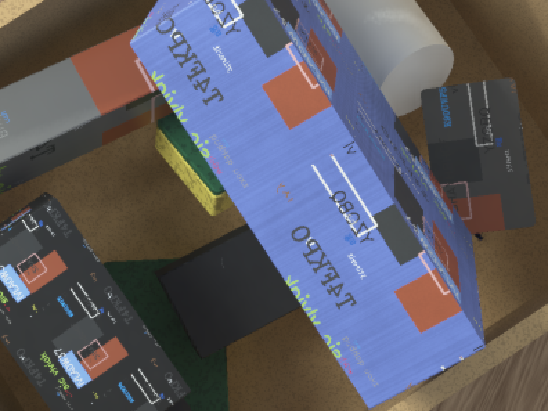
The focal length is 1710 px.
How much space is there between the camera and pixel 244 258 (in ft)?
3.340

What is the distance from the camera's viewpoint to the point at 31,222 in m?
0.907

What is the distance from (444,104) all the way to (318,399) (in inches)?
8.78

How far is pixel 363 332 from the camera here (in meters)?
0.816

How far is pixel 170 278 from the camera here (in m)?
1.012

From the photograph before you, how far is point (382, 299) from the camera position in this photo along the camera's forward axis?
810mm

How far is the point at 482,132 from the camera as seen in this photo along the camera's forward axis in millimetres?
975

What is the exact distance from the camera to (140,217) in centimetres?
110.2

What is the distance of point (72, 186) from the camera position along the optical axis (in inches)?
43.45

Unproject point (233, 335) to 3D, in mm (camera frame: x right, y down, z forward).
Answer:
(-24, 77, 1019)

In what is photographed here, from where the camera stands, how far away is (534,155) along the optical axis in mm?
1116

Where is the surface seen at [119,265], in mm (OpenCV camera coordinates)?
(-96, 37, 1058)

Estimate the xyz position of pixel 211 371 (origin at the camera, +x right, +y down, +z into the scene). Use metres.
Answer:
(-0.039, 0.102, 1.051)
